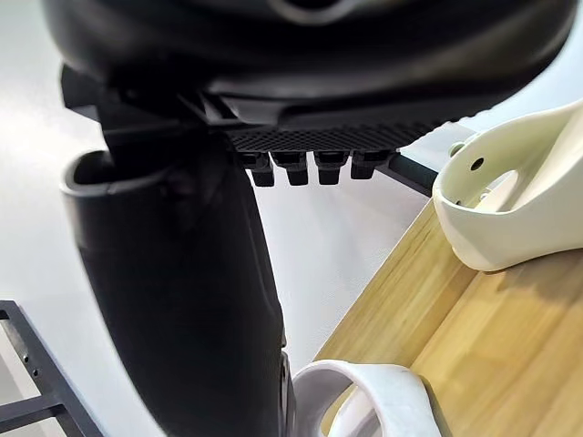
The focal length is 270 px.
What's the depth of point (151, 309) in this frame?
5.6 centimeters
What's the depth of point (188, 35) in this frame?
4.8 centimeters
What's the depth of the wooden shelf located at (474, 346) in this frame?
16.6 centimeters
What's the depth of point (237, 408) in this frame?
6.8 centimeters
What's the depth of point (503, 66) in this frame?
5.4 centimeters
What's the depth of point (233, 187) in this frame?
6.7 centimeters
